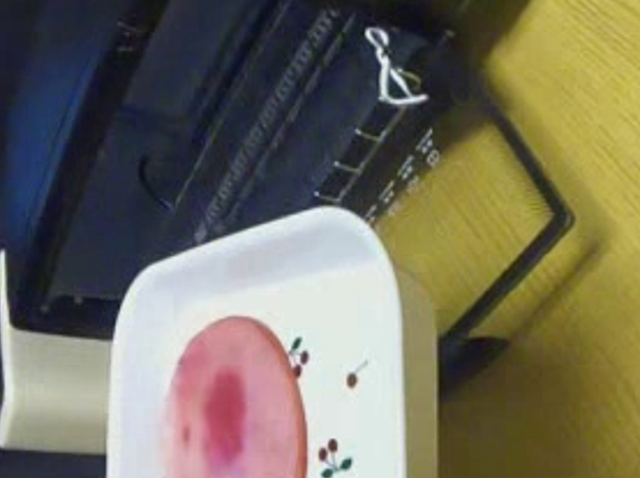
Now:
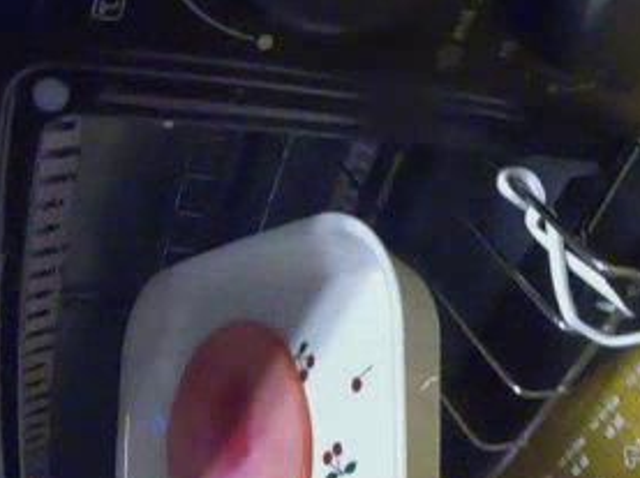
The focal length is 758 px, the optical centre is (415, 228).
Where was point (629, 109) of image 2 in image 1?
[437, 13]
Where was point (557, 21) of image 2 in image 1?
out of view
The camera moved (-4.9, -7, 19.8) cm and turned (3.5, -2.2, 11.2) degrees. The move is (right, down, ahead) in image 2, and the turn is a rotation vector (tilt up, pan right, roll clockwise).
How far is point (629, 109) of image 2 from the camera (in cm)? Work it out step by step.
Match in image 1: (437, 13)
Lens distortion: too large to triangulate
Depth by eye ≈ 17.0 cm
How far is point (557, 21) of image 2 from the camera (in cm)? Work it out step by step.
Match in image 1: out of view, so can't triangulate
Depth by eye ≈ 13.3 cm
